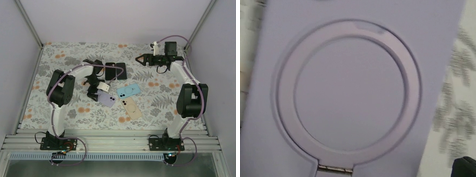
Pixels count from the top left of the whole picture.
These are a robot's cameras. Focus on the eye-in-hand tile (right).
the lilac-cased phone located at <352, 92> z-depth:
9.1 centimetres
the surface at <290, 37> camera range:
8.2 centimetres
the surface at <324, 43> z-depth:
8.5 centimetres
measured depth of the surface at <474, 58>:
11.6 centimetres
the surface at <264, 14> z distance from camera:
7.9 centimetres
